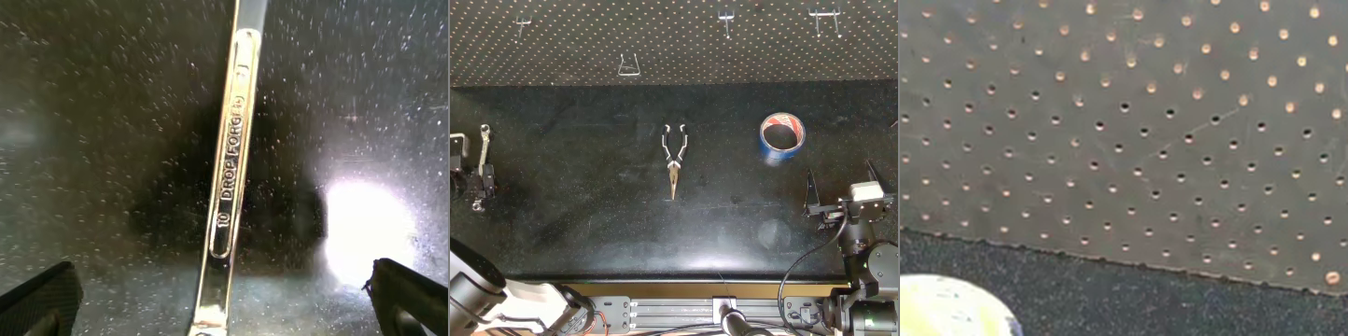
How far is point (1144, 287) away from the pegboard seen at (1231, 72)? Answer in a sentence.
Measured in 3D, the distance from point (1144, 287) to the pegboard seen at (1231, 72) is 13.8 centimetres.

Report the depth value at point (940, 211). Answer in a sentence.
In this image, the depth of point (940, 211) is roughly 37.6 centimetres.

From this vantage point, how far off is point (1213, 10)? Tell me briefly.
By my estimate, point (1213, 10) is 31.7 centimetres from the camera.

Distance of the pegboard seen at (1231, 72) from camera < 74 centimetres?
yes

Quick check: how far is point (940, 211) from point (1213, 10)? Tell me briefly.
The straight-line distance between point (940, 211) and point (1213, 10) is 20.5 centimetres.

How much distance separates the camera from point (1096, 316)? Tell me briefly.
Looking through the camera, point (1096, 316) is about 33.7 centimetres away.

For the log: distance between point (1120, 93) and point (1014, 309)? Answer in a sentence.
The actual distance between point (1120, 93) and point (1014, 309) is close to 13.5 centimetres.

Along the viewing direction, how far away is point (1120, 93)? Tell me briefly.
The camera depth at point (1120, 93) is 33.8 centimetres.

